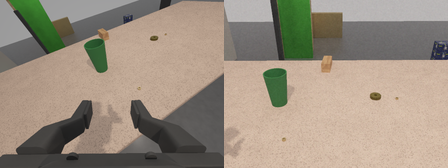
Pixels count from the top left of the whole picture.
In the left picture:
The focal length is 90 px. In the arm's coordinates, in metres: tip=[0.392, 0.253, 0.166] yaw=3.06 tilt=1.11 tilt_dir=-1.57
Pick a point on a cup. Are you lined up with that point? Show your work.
Cup: pixel (97, 54)
Where the gripper would land, going straight down: (122, 137)
Gap right in the picture: about -0.056 m
Gap up in the picture: about 0.224 m
Picture right, in the arm's axes = (cos(yaw), sin(yaw)) = (cos(3.06), sin(3.06)) = (-0.997, 0.082)
Picture up, in the arm's axes = (-sin(yaw), cos(yaw)) = (-0.082, -0.997)
Move = gap right * picture right + gap up * picture up = -0.056 * (-0.997, 0.082) + 0.224 * (-0.082, -0.997) = (0.037, -0.228) m
Goal = tip + move = (0.392, 0.253) + (0.037, -0.228) = (0.429, 0.025) m
Length of the move = sqrt(0.037^2 + (-0.228)^2) = 0.231 m
Lined up (within 0.02 m)? 0.231 >= 0.02, so no
